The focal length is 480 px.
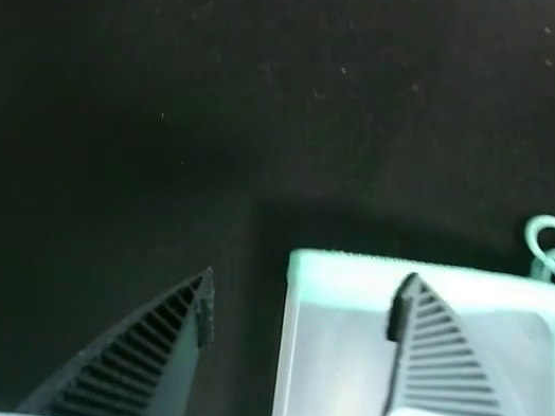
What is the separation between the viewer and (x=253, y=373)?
0.20 m

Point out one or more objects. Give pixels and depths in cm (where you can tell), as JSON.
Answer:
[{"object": "pouch", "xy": [333, 375], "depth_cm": 20.3}, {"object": "zipper ring", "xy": [552, 239]}]

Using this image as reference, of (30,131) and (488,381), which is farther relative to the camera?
(30,131)

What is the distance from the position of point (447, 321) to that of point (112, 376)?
0.07m

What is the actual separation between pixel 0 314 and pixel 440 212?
0.20 meters

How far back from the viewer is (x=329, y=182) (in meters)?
0.22

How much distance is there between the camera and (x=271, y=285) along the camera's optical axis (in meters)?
0.21

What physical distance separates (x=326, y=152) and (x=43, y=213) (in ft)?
0.45

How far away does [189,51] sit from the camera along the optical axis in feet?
0.79

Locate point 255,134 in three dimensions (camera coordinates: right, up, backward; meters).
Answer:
(-0.010, 0.035, -0.229)

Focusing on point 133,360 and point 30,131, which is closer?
point 133,360

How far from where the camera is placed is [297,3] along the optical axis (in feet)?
0.79

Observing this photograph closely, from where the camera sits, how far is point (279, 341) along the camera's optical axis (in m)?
0.21

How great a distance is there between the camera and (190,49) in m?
0.24

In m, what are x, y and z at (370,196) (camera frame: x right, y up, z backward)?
(0.042, 0.005, -0.219)

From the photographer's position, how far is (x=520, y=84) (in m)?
0.23

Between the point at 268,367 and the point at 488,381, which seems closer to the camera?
the point at 488,381

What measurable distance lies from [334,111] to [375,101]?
0.02m
